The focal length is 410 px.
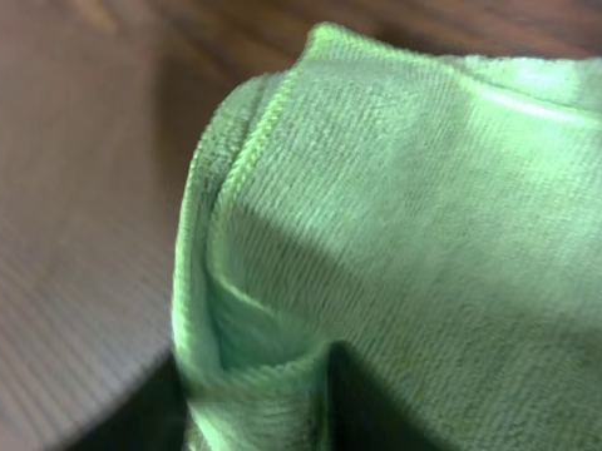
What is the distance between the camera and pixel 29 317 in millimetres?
177

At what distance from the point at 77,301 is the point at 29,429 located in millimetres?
59

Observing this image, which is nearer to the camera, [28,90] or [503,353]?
[503,353]

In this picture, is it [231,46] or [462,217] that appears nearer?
[462,217]

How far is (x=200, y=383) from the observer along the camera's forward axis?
0.09 metres

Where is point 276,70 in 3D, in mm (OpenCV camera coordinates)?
(-10, -63, 166)

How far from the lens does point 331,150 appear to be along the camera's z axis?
0.12 metres

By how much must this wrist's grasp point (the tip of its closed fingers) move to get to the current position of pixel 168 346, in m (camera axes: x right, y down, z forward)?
(-0.042, 0.013, 0.062)

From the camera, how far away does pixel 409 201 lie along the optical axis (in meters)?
0.12

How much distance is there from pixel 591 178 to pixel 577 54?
5.1cm

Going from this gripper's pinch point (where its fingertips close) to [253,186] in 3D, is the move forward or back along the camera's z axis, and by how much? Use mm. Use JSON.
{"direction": "forward", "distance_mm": 28}

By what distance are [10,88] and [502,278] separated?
0.819 ft

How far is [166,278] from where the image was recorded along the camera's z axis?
162 mm

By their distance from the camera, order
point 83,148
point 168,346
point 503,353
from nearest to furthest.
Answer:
point 503,353 → point 168,346 → point 83,148

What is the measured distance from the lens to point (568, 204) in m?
0.11

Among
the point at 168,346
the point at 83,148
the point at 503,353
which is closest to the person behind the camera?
the point at 503,353

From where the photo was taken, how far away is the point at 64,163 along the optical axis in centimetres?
18.7

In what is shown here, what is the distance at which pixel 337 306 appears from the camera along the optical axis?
11.6cm

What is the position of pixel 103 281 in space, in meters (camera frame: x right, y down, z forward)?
(-0.086, 0.024, 0.169)

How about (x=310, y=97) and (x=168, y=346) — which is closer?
(x=310, y=97)

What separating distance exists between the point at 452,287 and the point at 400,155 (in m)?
0.04

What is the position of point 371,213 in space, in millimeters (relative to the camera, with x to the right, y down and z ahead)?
(20, -3, 120)

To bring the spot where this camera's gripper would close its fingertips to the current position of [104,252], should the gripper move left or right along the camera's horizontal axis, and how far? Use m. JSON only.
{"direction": "left", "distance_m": 0.077}

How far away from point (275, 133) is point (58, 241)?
0.12m

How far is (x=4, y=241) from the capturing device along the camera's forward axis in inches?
7.44

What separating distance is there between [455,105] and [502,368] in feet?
0.24

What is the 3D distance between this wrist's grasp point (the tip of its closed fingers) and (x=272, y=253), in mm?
37
